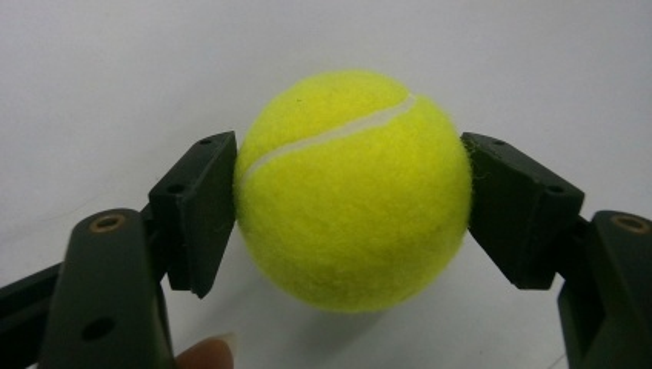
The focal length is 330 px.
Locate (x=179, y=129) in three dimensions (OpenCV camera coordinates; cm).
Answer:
(-6.5, -2.4, 14.6)

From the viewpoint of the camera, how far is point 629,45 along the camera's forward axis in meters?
0.170

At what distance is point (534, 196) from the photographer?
77 mm

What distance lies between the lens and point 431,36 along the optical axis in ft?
0.537

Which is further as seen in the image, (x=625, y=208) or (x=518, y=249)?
(x=625, y=208)

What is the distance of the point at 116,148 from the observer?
14.3 centimetres

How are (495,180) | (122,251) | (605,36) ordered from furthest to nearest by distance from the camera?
(605,36) → (495,180) → (122,251)

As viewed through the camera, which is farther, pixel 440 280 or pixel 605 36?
pixel 605 36

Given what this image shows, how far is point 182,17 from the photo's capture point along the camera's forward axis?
6.27 inches

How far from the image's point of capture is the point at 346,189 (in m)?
0.078

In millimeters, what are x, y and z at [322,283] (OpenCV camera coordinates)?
(-1, 25, 85)

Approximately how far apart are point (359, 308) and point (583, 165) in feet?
0.441

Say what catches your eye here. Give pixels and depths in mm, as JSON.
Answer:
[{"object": "ball", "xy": [354, 188], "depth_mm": 77}]

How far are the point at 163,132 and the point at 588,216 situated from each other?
192 millimetres

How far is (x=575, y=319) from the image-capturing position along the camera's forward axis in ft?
0.228

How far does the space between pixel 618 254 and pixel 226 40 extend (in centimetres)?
16.2

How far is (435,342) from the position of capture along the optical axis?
132mm

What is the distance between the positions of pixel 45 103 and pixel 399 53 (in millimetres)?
162
